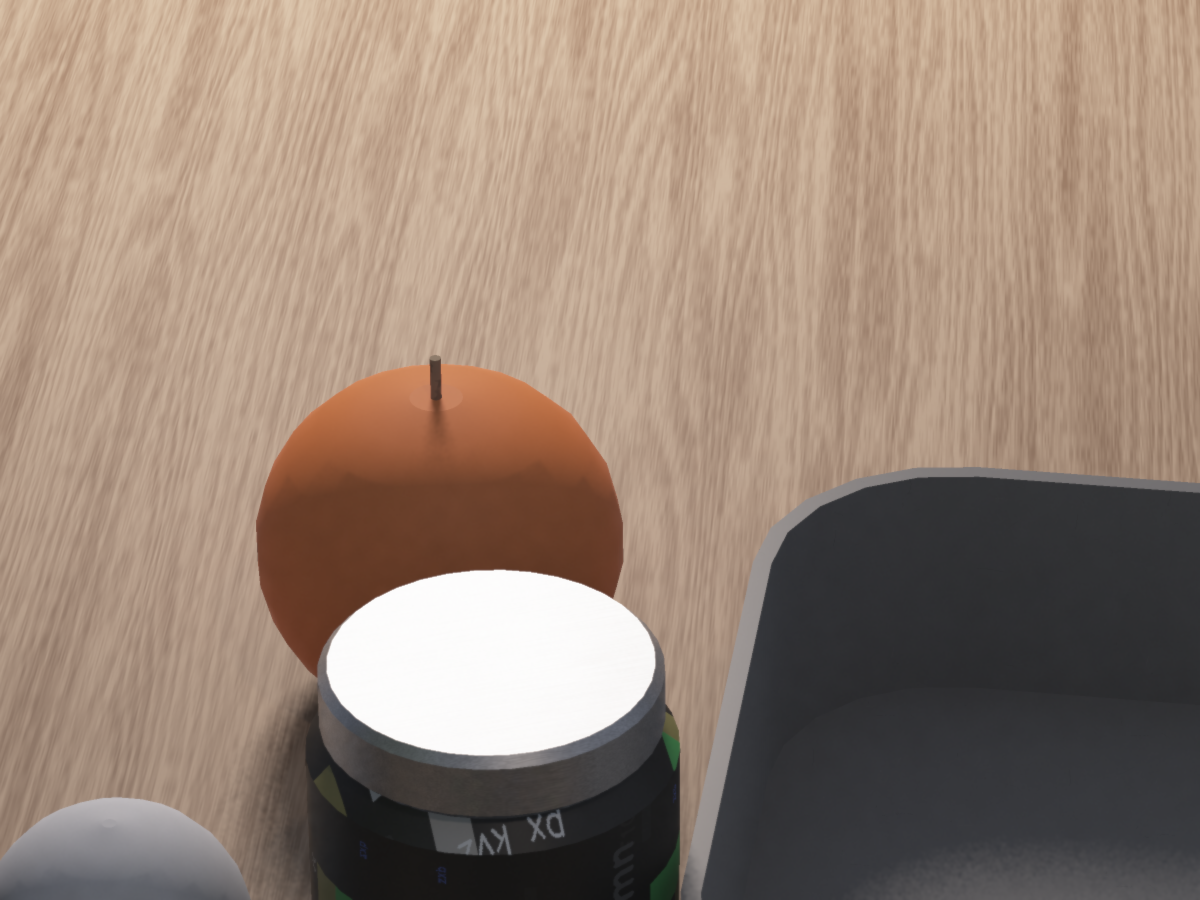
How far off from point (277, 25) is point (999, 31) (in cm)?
20.6

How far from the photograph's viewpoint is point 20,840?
3.398 feet

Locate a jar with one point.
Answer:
[493,748]

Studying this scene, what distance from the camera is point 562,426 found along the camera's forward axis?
3.728 feet

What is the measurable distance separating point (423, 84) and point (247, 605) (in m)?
0.265

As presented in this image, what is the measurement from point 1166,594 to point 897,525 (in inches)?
2.47

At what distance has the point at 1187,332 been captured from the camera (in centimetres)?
130.4

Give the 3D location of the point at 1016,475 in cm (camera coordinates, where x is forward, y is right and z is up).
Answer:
(113.3, 9.3, -0.6)

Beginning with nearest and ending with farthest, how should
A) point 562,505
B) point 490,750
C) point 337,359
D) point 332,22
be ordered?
1. point 490,750
2. point 562,505
3. point 337,359
4. point 332,22

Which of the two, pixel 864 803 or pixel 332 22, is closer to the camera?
pixel 864 803

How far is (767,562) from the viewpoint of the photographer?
1.103 metres

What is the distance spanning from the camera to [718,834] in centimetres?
102.9

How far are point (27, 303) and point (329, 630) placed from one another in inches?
9.03

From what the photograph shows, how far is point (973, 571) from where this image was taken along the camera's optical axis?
1146 mm

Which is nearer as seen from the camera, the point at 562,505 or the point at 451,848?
the point at 451,848

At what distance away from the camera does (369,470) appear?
1117 mm

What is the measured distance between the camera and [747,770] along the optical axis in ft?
3.551

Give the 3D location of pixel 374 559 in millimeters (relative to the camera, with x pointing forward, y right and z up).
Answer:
(1112, -49, -24)
